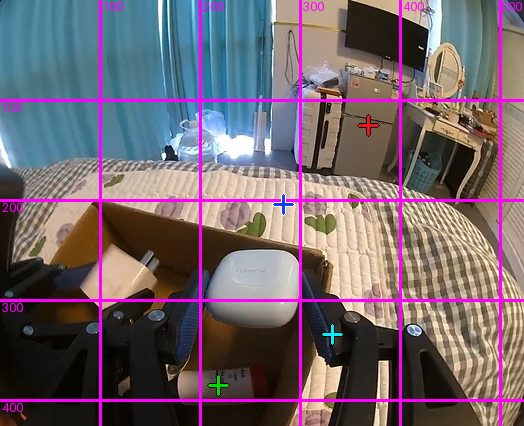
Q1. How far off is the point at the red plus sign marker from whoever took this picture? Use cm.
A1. About 137.4 centimeters

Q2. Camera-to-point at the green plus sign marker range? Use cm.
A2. About 13.7 centimeters

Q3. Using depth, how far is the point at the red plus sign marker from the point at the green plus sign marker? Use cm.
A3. About 166.0 centimeters

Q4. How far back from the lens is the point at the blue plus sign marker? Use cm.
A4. About 31.3 centimeters

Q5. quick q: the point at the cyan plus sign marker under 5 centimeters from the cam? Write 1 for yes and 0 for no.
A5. 0

